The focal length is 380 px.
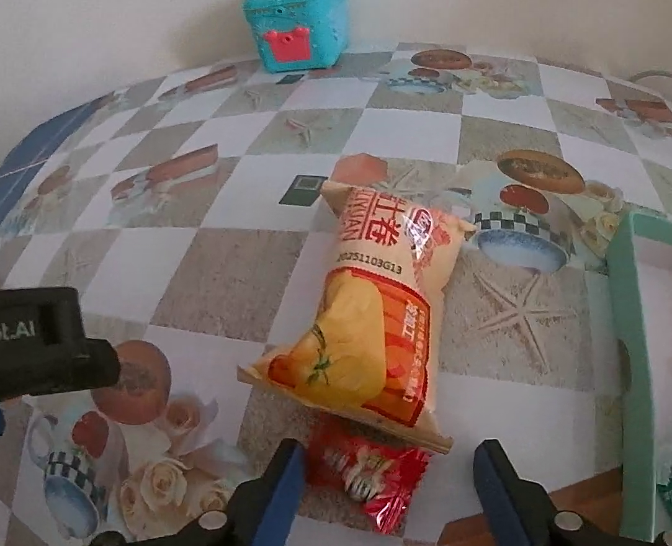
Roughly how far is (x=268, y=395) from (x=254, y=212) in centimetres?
10.2

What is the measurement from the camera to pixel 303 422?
0.13 m

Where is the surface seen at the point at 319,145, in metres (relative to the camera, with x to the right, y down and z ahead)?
(-0.011, -0.080, 0.229)

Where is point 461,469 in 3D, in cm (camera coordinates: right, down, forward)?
(4.1, 6.4, 10.8)

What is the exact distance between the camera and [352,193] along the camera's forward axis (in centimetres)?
13.8

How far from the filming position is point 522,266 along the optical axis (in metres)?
0.15

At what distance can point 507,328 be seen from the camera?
0.14m

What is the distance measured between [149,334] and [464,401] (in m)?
0.14

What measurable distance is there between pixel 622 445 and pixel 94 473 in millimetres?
217

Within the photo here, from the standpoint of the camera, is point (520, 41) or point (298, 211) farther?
point (520, 41)

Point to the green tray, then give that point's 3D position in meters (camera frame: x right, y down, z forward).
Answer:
(631, 306), at (0.109, 0.007, 0.111)

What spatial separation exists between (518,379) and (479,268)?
0.05m

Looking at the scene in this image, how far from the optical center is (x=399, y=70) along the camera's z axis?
0.29 meters

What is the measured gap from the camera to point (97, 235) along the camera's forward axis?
224mm

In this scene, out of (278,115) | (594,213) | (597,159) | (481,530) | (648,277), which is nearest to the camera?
(481,530)

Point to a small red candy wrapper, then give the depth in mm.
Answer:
(368, 477), 101 mm

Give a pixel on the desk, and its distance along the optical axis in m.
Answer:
[268,255], 0.179 m

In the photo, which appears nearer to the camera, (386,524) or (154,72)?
(386,524)

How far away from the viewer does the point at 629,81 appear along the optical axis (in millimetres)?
265

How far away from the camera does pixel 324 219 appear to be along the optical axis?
0.19 m

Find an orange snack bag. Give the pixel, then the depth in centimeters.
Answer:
(368, 331), 10.6 centimeters
